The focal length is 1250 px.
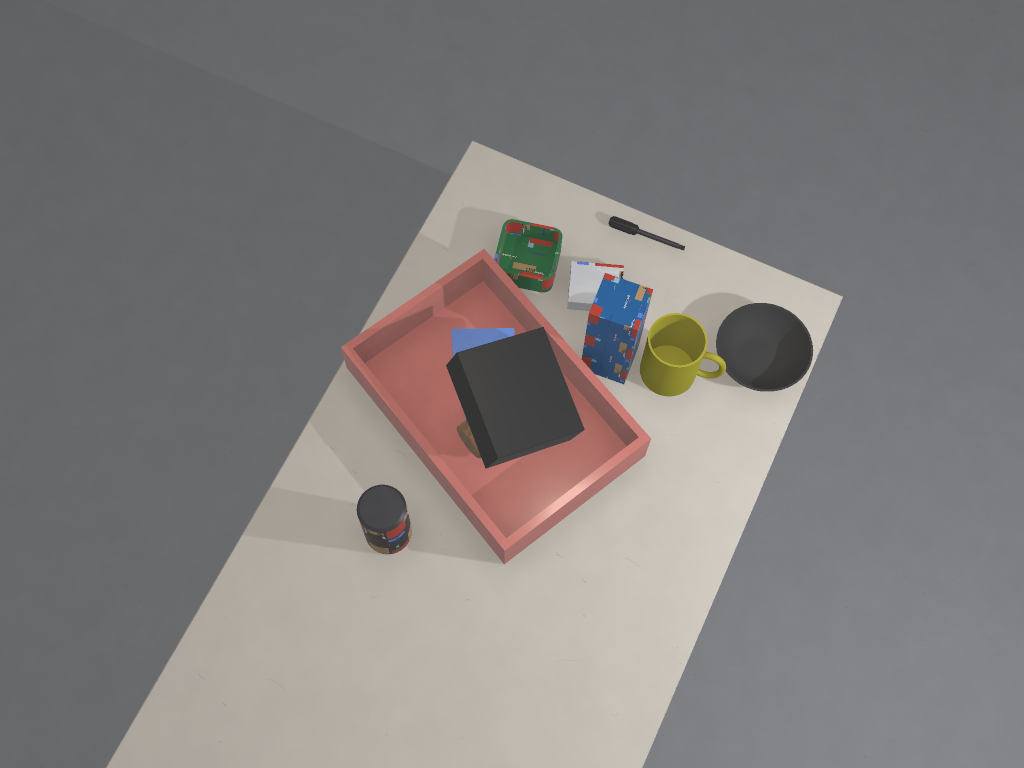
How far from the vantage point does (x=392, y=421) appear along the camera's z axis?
181.3 centimetres

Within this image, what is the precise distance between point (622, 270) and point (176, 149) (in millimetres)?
1338

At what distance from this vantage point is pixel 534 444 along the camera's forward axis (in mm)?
1701

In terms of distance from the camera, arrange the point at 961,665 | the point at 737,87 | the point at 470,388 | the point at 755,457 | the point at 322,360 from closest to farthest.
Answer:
the point at 470,388, the point at 755,457, the point at 961,665, the point at 322,360, the point at 737,87

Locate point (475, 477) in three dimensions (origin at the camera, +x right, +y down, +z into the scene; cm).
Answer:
(-5.2, 13.4, 180.0)

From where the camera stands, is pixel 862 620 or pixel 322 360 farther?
pixel 322 360

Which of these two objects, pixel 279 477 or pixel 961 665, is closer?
pixel 279 477

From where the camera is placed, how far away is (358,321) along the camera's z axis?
2.652 m

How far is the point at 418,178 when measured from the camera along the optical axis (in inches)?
109.73

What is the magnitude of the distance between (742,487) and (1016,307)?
3.931 ft

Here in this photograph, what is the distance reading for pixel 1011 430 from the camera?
8.453 feet

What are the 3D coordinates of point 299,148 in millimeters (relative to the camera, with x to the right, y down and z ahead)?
(-477, -529, 2813)

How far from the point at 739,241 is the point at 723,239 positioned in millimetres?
35

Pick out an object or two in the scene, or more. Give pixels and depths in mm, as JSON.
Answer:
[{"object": "screwdriver", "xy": [636, 230], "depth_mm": 1942}]

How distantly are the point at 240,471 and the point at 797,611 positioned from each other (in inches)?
44.69

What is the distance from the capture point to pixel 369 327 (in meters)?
1.808

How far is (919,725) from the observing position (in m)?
2.350

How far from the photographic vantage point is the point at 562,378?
1742 mm
